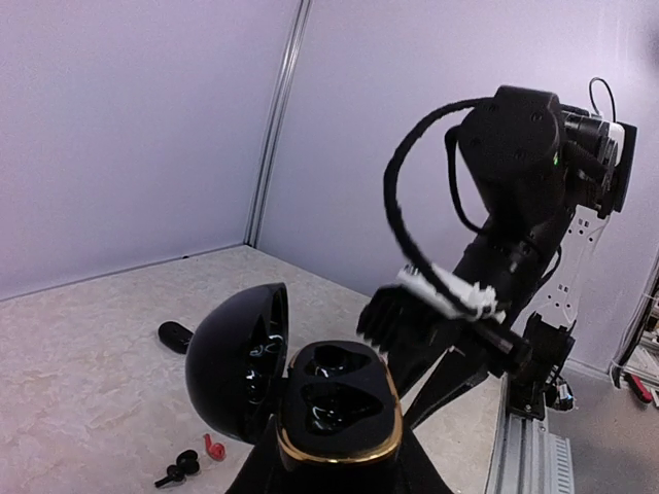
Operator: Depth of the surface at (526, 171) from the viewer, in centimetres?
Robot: 16.3 cm.
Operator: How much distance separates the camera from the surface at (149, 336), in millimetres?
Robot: 479 mm.
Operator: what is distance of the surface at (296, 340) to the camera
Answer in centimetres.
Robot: 57.9 cm.
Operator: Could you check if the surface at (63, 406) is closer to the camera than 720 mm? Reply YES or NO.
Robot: YES.
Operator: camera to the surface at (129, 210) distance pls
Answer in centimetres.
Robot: 65.4 cm.
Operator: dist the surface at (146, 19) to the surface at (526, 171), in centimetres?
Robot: 68.1 cm.
